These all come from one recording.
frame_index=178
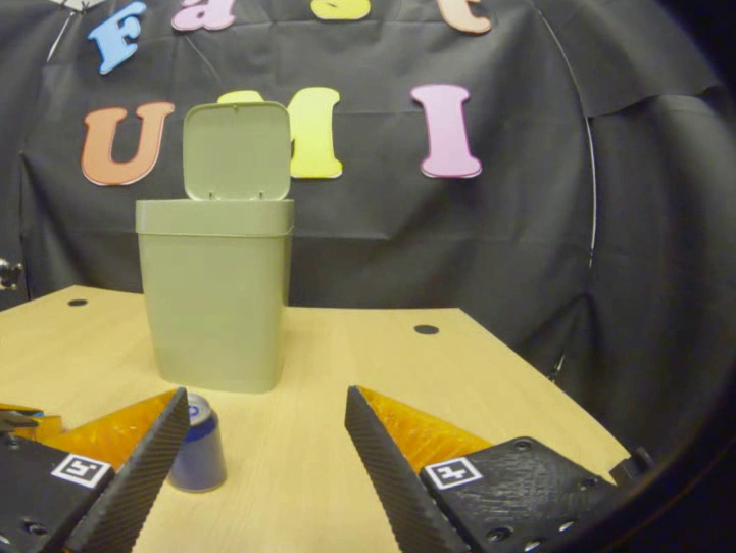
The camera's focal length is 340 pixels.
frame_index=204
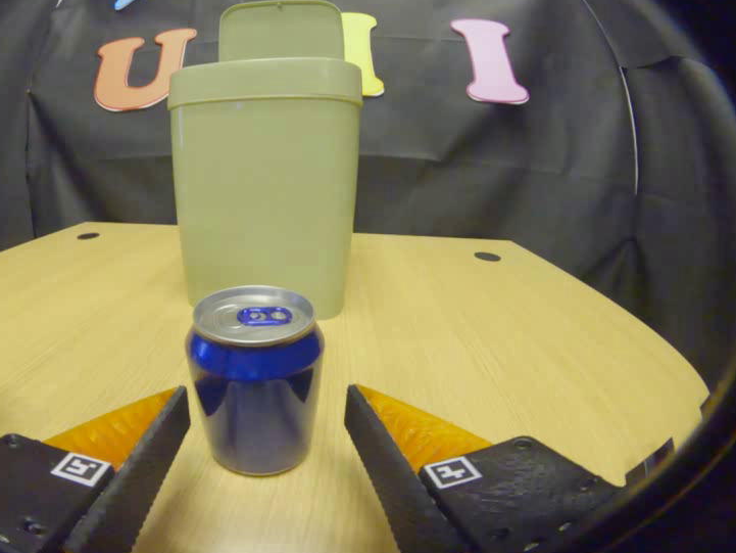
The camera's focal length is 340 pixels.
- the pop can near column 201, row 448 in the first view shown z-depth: 0.21m
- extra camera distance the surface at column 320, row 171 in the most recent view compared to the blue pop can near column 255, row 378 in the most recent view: 0.17m
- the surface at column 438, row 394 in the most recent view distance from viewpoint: 0.25m
